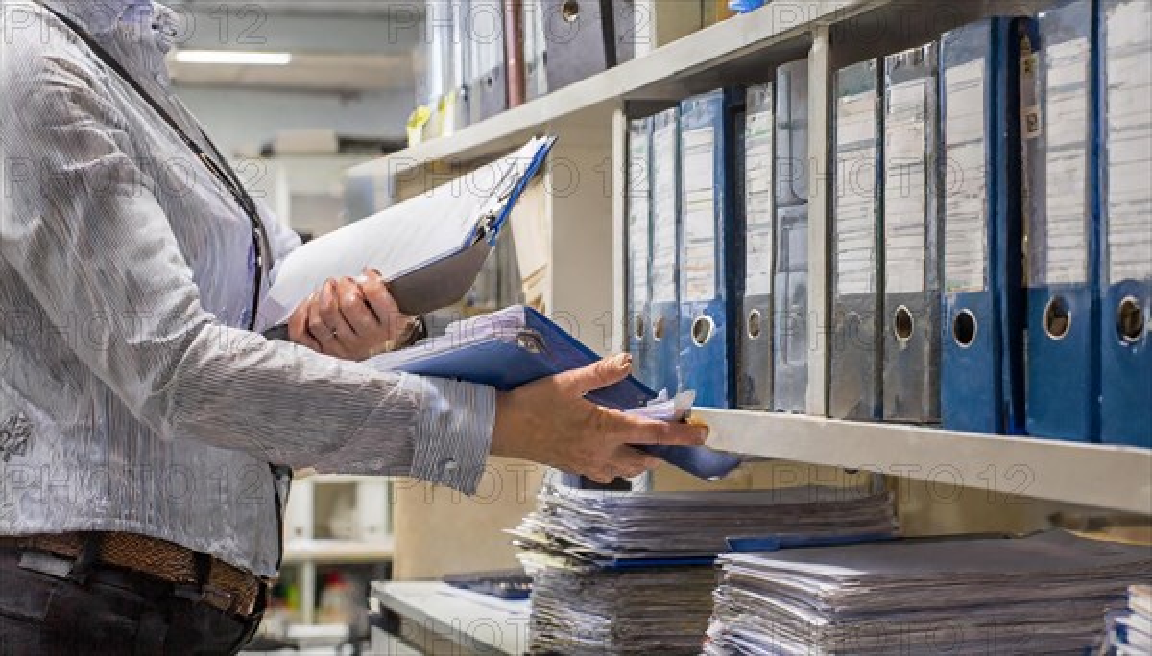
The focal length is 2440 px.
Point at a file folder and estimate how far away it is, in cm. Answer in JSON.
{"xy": [984, 229], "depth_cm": 176.0}
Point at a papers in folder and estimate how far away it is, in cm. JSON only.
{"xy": [534, 359], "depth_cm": 192.9}
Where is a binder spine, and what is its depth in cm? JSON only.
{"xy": [911, 238], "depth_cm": 185.8}
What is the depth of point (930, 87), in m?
1.833
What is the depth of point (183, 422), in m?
1.943
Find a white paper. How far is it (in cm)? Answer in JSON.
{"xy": [400, 234], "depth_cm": 227.0}
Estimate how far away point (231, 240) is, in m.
2.225
